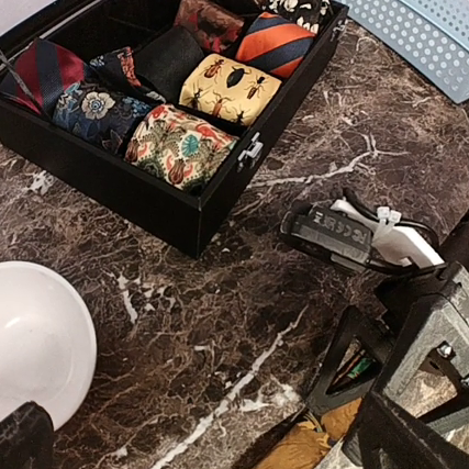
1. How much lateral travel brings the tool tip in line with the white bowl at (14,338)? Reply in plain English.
My estimate is 13.5 centimetres left.
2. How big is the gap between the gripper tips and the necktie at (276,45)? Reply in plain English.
I estimate 33.4 centimetres.
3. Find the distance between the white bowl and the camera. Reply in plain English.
I'd say 24.2 centimetres.
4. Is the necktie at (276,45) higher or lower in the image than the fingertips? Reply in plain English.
The necktie at (276,45) is higher in the image.
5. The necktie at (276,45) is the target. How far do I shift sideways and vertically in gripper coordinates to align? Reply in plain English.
You'd move 7.1 centimetres right and 11.1 centimetres up.
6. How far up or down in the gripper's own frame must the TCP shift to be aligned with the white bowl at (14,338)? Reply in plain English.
The gripper should go 8.6 centimetres down.
